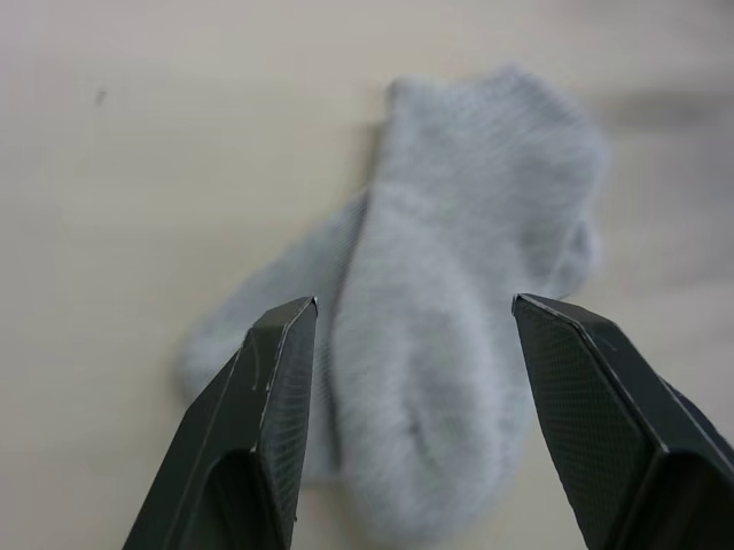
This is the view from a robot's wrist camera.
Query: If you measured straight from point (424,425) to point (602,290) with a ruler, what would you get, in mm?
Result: ~97 millimetres
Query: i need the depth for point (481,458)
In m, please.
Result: ~0.129 metres
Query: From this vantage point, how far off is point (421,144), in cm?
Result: ~17.4 centimetres
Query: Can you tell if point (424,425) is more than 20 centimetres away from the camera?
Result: no
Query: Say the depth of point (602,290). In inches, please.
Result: ~7.0 inches
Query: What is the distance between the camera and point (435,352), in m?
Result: ~0.139 metres
